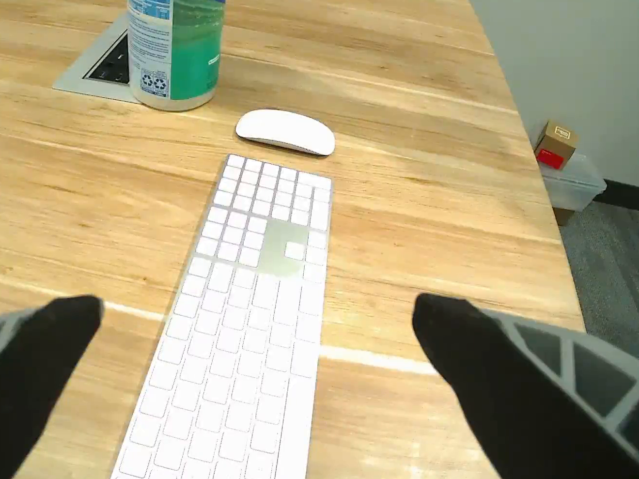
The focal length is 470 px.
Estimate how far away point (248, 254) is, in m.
0.400
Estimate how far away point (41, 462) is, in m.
0.266
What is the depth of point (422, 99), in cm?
65.6
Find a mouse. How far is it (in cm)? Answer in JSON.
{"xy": [284, 129], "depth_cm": 53.0}
